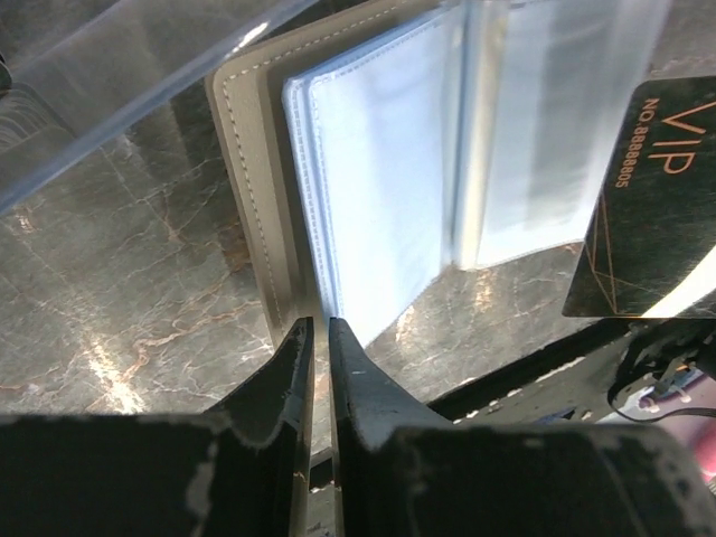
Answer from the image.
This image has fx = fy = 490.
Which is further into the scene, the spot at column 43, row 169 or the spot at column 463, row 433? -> The spot at column 43, row 169 is more distant.
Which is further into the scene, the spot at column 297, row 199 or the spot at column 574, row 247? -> The spot at column 574, row 247 is more distant.
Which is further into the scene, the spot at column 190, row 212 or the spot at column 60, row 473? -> The spot at column 190, row 212 is more distant.
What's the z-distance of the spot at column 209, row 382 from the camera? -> Close to 181 millimeters.
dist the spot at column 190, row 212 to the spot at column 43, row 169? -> Close to 39 millimeters.
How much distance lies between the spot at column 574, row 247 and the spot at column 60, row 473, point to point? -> 258 millimeters or so.
